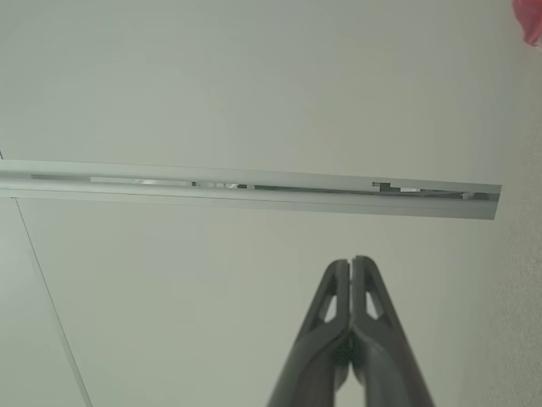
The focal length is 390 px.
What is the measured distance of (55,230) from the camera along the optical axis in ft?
2.62

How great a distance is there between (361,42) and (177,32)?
26.9cm

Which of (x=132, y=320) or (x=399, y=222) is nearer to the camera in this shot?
(x=399, y=222)

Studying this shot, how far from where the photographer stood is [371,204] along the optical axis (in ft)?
2.08

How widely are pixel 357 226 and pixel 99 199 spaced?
0.45m

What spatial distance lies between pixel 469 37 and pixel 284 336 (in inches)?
24.85

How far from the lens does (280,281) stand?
0.74m

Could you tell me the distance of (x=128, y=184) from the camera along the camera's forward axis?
0.73m

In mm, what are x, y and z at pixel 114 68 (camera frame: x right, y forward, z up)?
(-233, 645, 205)

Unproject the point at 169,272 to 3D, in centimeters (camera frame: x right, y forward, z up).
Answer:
(-18.7, 79.0, -12.9)

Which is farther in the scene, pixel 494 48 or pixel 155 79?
pixel 155 79

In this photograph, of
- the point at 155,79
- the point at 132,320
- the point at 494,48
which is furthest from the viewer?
the point at 132,320

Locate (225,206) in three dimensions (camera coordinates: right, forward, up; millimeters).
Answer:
(-75, 702, -4)

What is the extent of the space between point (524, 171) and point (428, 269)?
37.9 cm

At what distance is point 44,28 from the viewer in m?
0.64

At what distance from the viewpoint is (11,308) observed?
91.2cm

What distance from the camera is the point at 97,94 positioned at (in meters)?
0.67

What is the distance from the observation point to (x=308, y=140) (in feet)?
2.02

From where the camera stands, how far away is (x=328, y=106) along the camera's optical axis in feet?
1.93

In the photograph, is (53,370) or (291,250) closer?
(291,250)

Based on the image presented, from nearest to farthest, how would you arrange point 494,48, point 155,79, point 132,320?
point 494,48
point 155,79
point 132,320

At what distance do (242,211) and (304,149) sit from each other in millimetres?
160

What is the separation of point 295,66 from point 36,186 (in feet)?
1.67
